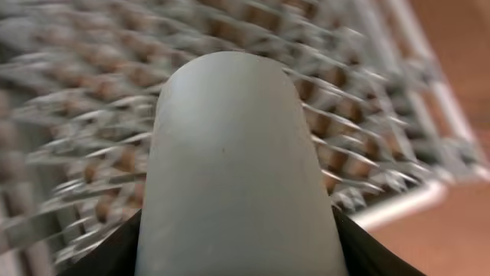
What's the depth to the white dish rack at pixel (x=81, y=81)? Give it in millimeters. Estimated at 354mm.
